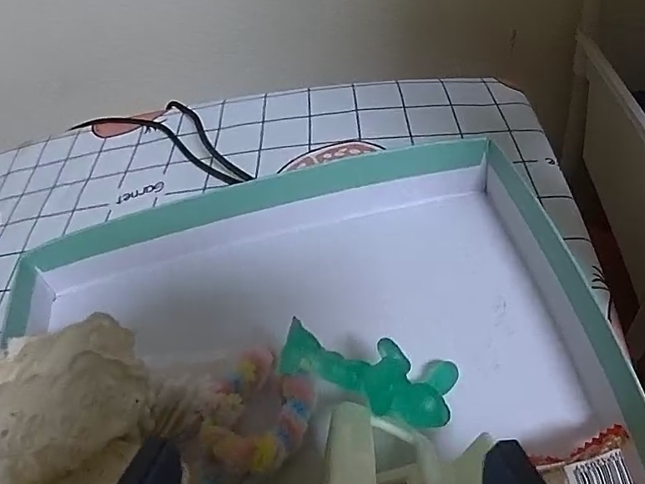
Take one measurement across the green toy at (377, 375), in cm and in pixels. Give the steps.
Real size ~ 4.9 cm
Opposite edges: (284, 344), (443, 397)
Apparent size = sqrt((443 - 284)**2 + (397 - 344)**2) = 168 px
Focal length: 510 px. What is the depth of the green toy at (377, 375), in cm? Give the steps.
Distance from the camera = focal length * real size / apparent size = 510 * 4.9 / 168 = 14.9 cm
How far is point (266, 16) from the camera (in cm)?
34.5
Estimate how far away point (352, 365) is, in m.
0.156
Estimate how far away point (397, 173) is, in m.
0.224
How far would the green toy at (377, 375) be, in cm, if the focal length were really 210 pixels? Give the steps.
Distance from the camera = focal length * real size / apparent size = 210 * 4.9 / 168 = 6.1 cm
